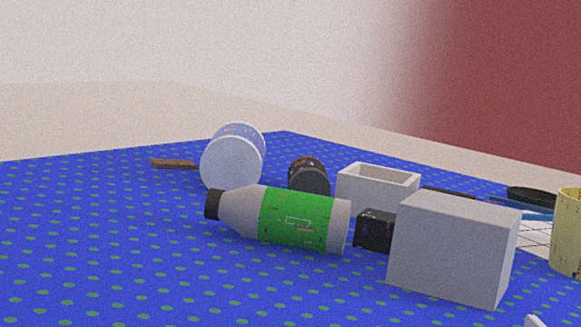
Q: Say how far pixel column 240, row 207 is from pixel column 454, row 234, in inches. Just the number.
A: 7.9
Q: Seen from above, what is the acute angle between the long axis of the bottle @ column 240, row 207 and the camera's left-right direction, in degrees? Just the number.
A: 9
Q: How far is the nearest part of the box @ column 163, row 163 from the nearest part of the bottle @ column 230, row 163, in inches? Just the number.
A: 0.8
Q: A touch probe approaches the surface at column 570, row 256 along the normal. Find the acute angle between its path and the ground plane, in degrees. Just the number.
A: 6
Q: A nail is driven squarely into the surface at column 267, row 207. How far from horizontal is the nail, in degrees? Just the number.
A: 28
